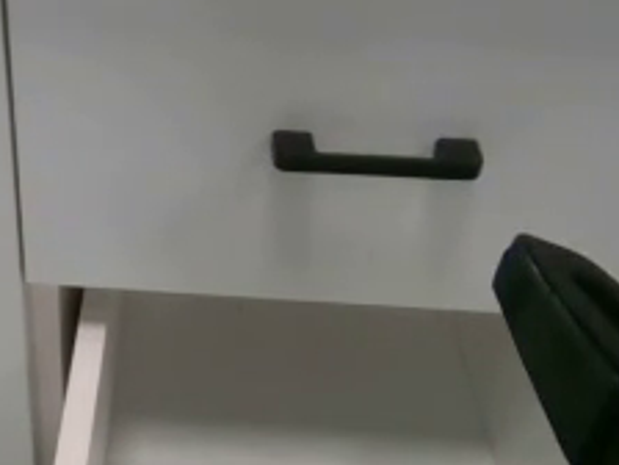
Which is further into the scene, point x=396, y=117 or point x=192, y=430?
Point x=192, y=430
Which is further into the scene, point x=227, y=341 or point x=537, y=70?
Point x=227, y=341
Which is further into the scene, point x=269, y=435 or point x=476, y=217?
Point x=269, y=435
Tell me the distance from the viewpoint to point x=332, y=206. Roughly is fine.
501 millimeters
How far does point x=396, y=117 sit from point x=332, y=206? Roughly is fine.
58 millimeters
